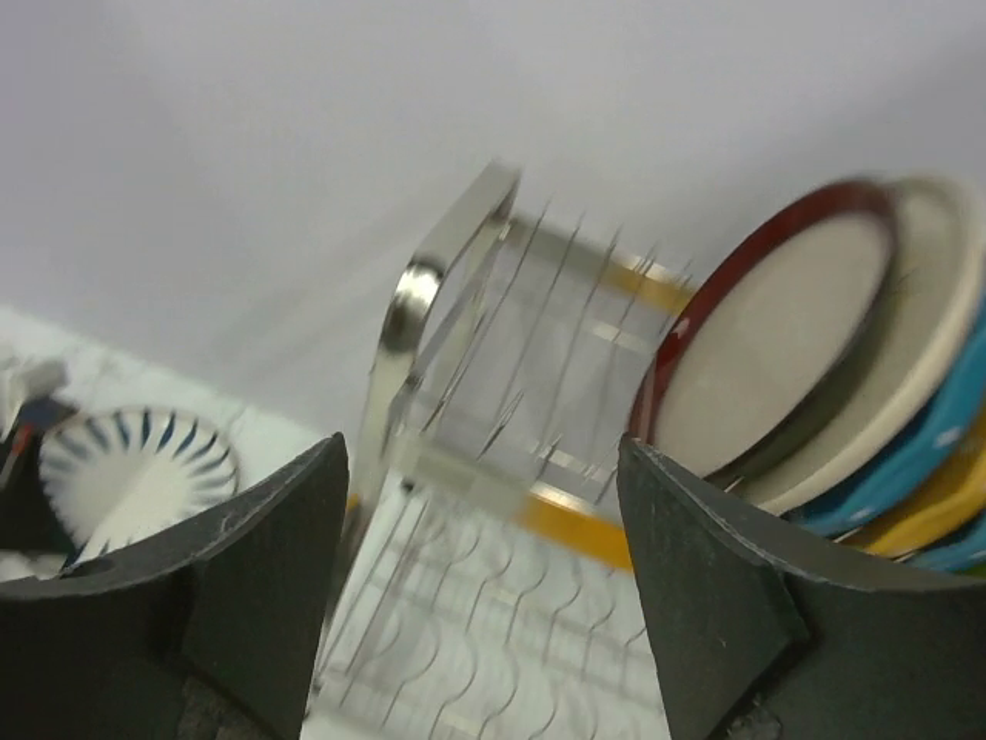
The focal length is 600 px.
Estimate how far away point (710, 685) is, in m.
0.090
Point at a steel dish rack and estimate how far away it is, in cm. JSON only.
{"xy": [487, 623], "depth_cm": 60.5}
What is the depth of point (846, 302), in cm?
30.3
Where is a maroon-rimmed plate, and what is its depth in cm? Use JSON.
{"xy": [772, 343], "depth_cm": 35.5}
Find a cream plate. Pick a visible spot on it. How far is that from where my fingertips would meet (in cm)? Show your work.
Where the fingertips would meet: at (482, 456), depth ≈ 14.9 cm
Cream plate: at (943, 235), depth ≈ 26.1 cm
Ahead = object depth − fingertip depth = 26.1 − 14.9 = 11.2 cm
Right of the fingertips ≈ 20.0 cm
Down from the fingertips ≈ -8.0 cm
Total distance = √(ahead² + right² + down²) = √(11.2² + 20.0² + (-8.0)²) = 24.3 cm
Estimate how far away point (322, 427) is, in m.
0.721
